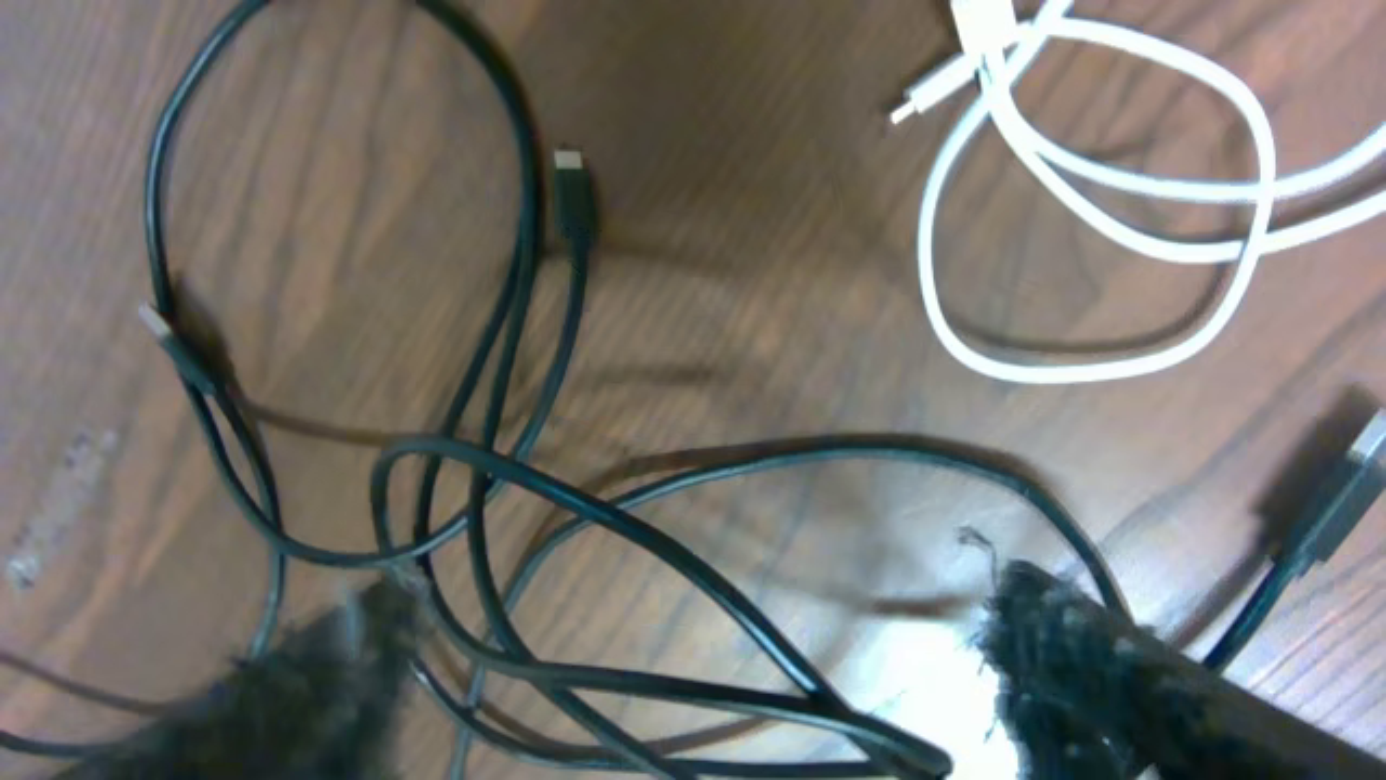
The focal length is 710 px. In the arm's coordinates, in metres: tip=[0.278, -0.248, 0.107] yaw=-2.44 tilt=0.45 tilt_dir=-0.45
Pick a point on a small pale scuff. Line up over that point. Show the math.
Small pale scuff: at (74, 484)
Going straight down, the gripper lands at: (765, 496)
Offset right in the picture ≈ -0.264 m
Offset up in the picture ≈ -0.007 m
Picture right, in the arm's axes = (cos(yaw), sin(yaw)) = (cos(-2.44), sin(-2.44)) = (-0.764, -0.645)
Picture up, in the arm's axes = (-sin(yaw), cos(yaw)) = (0.645, -0.764)
Move = offset right × picture right + offset up × picture up = -0.264 × (-0.764, -0.645) + (-0.007) × (0.645, -0.764) = (0.197, 0.176) m
New position = tip + move = (0.278, -0.248) + (0.197, 0.176) = (0.475, -0.072) m
Distance to move = √(0.197² + 0.176²) = 0.264 m
Lined up before the move (within 0.02 m)? 0.264 ≥ 0.02, so no
